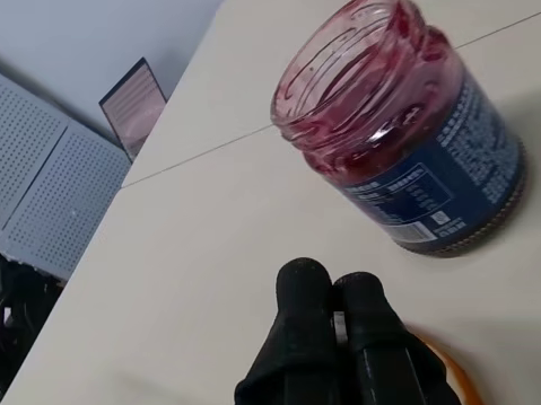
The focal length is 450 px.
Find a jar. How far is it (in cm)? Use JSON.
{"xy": [384, 109], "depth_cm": 12.1}
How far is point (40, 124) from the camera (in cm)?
128.0
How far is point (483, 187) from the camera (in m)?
0.14
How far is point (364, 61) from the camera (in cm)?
12.3
